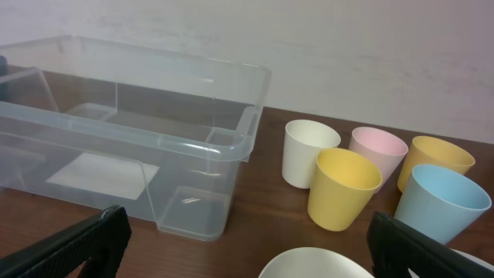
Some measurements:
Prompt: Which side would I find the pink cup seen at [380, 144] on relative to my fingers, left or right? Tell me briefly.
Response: Should be right.

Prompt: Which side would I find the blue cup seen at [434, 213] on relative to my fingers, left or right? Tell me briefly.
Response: Should be right.

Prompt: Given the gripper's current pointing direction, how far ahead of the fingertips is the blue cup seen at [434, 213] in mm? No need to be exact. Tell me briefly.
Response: Something like 140 millimeters.

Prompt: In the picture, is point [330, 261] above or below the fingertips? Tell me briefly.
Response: Point [330, 261] appears below the fingertips in the picture.

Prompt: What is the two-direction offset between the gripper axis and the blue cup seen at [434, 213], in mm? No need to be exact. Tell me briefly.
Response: Move 205 millimeters right and 115 millimeters down.

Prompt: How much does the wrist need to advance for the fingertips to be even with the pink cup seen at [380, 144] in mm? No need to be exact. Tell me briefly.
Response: Around 276 millimeters forward.

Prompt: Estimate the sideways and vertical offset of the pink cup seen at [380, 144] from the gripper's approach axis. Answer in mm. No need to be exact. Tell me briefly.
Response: Move 207 millimeters right and 97 millimeters down.

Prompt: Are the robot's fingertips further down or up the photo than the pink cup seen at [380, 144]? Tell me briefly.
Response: The robot's fingertips are further down in the photo.

